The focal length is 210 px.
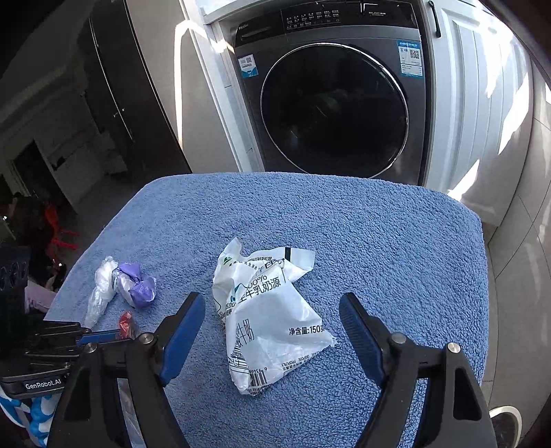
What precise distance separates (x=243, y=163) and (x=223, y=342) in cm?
79.9

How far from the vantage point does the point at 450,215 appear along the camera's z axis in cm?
16.3

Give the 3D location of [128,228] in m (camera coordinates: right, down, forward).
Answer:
(-0.247, -0.019, 0.305)

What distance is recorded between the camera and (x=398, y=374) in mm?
51

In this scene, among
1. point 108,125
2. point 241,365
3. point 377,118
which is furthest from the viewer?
point 108,125

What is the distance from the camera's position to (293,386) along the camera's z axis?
112 millimetres

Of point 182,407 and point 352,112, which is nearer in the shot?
point 182,407

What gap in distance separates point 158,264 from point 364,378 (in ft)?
0.76

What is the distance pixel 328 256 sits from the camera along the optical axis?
175 millimetres

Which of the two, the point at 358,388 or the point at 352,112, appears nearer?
the point at 358,388

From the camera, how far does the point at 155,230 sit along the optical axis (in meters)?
0.27

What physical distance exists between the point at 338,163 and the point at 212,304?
0.63m

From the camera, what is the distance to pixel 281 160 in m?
0.77

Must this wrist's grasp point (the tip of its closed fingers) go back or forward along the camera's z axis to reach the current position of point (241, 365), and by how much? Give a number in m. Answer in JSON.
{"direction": "back", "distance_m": 0.033}

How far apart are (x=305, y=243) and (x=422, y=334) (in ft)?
0.41

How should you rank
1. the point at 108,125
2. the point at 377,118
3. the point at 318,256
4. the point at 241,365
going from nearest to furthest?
the point at 241,365
the point at 318,256
the point at 377,118
the point at 108,125

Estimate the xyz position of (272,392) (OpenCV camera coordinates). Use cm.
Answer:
(0.0, 9.8, 11.2)

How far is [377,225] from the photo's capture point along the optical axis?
0.18 metres

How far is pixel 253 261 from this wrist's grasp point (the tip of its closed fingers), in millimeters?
31

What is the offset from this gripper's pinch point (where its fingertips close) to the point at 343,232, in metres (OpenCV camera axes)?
(0.065, -0.043, 0.058)

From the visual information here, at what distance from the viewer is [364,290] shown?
0.15 meters

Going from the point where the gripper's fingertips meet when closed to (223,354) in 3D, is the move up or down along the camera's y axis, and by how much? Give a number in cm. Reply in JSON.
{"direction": "down", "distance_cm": 4.8}

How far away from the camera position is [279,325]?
113 mm

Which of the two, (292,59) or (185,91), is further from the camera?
(185,91)

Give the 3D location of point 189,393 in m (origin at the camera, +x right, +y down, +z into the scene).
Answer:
(-0.061, 0.114, 0.118)

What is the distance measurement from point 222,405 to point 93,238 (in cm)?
223.2
